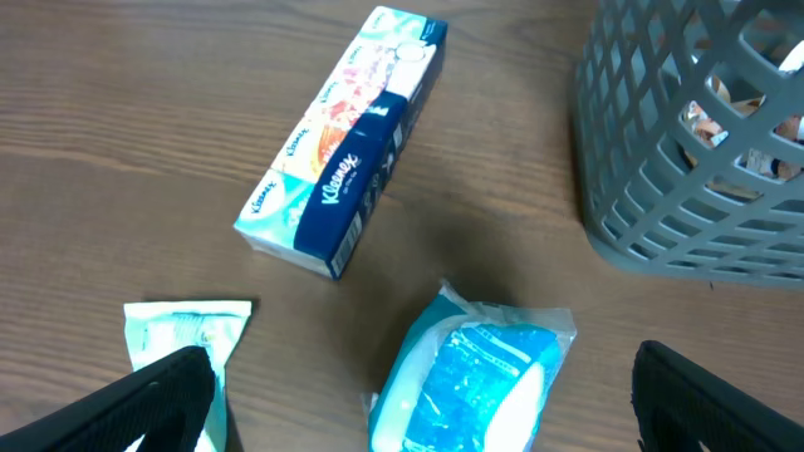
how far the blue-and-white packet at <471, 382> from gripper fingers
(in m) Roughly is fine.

~0.16 metres

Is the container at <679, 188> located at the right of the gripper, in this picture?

yes

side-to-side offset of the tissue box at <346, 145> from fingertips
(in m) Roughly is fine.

left by 0.04 metres

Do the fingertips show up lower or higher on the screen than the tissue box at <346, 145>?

lower

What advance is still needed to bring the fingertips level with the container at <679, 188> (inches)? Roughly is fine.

~5 inches

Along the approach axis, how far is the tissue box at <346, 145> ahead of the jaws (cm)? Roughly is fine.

~24 centimetres

